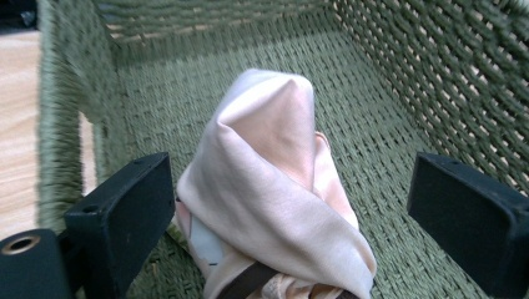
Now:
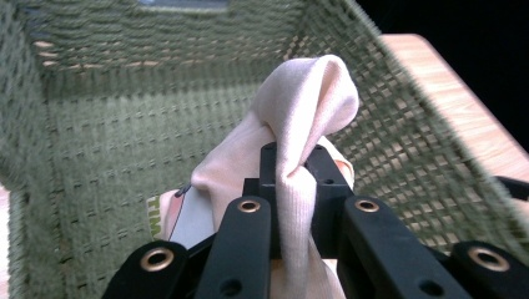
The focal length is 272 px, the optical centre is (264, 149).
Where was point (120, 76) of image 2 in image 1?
[175, 42]
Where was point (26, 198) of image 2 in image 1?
[105, 132]
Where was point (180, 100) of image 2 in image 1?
[231, 58]
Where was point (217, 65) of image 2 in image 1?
[265, 22]
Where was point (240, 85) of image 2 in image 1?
[288, 39]
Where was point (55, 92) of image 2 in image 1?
[122, 61]
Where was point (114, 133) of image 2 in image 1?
[174, 92]
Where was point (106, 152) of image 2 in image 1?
[168, 109]
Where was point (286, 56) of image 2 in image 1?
[334, 5]
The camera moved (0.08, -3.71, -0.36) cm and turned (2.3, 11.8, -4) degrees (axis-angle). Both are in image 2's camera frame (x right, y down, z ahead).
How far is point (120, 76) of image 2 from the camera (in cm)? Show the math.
Same point in image 1: (175, 42)
Lens distortion: small
Without the rotation = (175, 42) rotated by (-2.3, -11.8, 4) degrees = (118, 37)
Shift in y = 37 - 76 = -39 px
Pixels from centre = 37 - 149 = -112 px
Depth = (focal length · move down - pixels from centre · move ahead) / shift = (272 · (-3.71) - (-112) · (-0.36)) / (-39) = (-1009.12 - 40.32) / (-39) = -1049.44 / (-39) = 26.9 cm
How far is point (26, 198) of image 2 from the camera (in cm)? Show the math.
Same point in image 1: (105, 132)
Lens distortion: small
Without the rotation = (105, 132) rotated by (-2.3, -11.8, 4) degrees = (20, 126)
Shift in y = 126 - 198 = -72 px
Pixels from centre = 126 - 149 = -23 px
Depth = (focal length · move down - pixels from centre · move ahead) / shift = (272 · (-3.71) - (-23) · (-0.36)) / (-72) = (-1009.12 - 8.28) / (-72) = -1017.4 / (-72) = 14.1 cm
